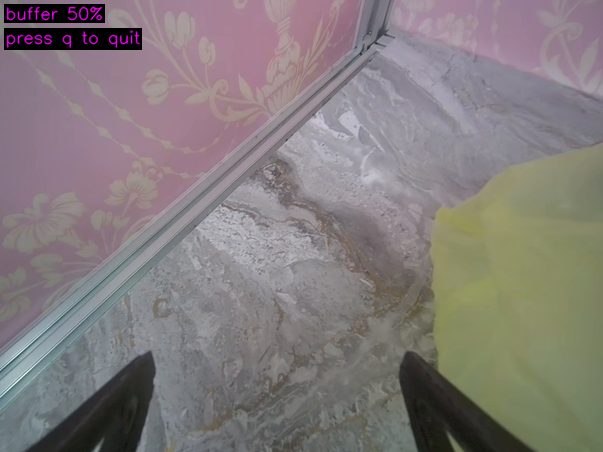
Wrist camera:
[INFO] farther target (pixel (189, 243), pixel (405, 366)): pixel (189, 243)
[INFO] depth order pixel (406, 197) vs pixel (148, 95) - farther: pixel (406, 197)
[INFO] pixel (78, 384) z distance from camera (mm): 143
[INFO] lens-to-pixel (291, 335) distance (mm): 167
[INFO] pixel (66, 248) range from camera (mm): 190
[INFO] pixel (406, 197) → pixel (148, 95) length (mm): 223
